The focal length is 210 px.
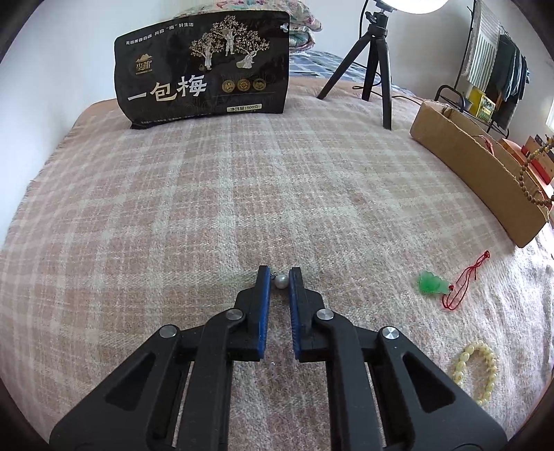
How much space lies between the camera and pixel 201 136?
0.217 metres

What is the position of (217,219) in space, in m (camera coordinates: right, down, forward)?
(-0.042, 0.000, 0.145)

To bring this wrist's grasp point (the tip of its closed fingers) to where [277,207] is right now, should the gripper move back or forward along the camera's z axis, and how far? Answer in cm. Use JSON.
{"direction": "forward", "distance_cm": 2.6}

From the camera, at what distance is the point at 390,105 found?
0.888 feet

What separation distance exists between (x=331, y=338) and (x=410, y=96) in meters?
0.700

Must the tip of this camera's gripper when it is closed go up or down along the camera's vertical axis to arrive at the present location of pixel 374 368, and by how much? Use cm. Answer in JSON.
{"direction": "down", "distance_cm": 2.2}

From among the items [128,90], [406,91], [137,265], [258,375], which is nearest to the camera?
[258,375]

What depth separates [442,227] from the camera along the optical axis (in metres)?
0.155

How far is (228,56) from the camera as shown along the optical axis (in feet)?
0.666

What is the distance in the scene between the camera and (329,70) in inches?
24.50

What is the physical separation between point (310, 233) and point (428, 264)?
0.097 meters

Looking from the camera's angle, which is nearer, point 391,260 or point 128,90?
point 391,260

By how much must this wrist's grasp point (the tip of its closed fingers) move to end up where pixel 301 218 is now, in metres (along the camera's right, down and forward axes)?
(0.018, -0.035, 0.021)

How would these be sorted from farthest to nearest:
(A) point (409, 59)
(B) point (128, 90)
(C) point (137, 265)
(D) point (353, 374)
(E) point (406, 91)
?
(A) point (409, 59), (E) point (406, 91), (B) point (128, 90), (C) point (137, 265), (D) point (353, 374)

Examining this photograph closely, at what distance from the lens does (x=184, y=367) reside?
0.061 meters

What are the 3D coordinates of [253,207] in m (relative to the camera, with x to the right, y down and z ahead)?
(-0.017, -0.008, 0.155)

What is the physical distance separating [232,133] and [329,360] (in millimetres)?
227

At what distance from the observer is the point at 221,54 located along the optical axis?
0.199 meters

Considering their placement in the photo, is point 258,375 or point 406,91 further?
point 406,91

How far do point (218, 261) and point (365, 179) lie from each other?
0.480 ft

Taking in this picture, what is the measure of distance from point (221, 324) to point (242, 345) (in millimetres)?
11

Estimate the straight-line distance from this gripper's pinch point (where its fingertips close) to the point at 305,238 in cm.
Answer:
3.1

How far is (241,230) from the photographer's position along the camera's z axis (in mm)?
141

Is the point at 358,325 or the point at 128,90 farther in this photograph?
the point at 128,90

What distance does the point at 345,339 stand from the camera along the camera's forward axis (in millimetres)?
63

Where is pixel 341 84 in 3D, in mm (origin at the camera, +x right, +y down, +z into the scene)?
(151, -316, 414)

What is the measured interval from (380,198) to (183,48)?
0.922 ft
